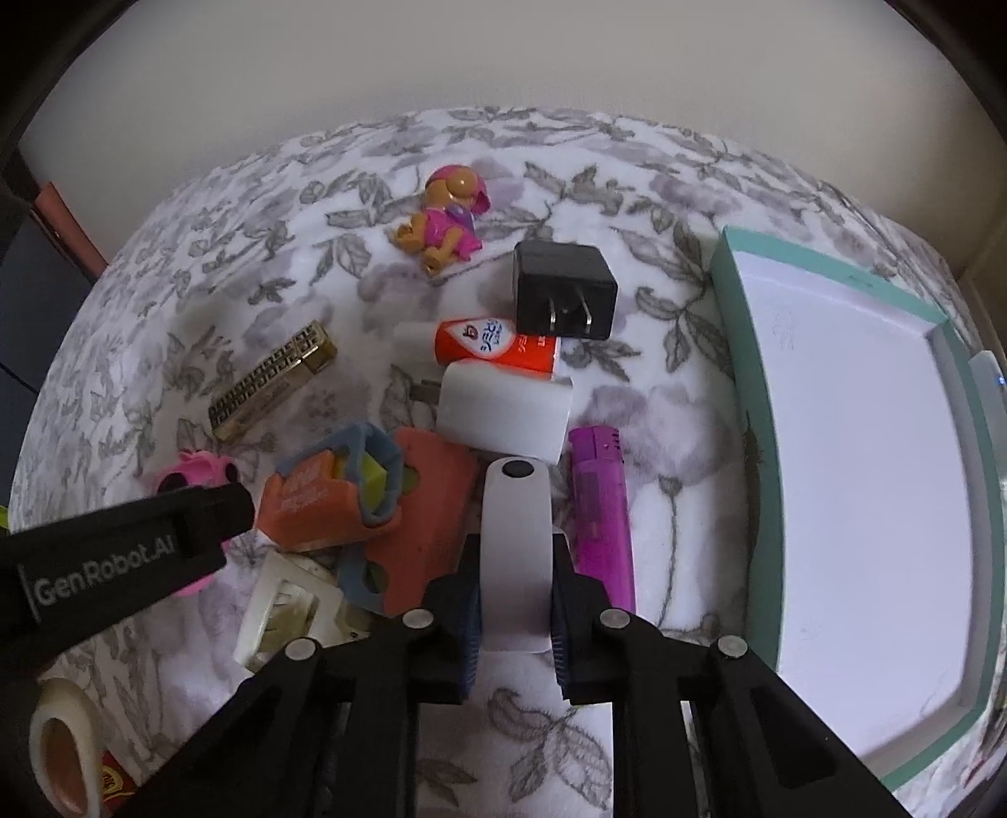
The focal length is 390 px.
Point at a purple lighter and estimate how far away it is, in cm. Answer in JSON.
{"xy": [600, 510], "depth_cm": 13.5}
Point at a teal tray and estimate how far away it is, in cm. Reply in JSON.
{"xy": [748, 403], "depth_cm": 14.0}
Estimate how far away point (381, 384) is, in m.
0.171
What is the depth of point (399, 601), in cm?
11.9
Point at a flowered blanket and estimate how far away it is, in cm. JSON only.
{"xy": [239, 265], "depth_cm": 22.9}
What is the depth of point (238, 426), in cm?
16.4
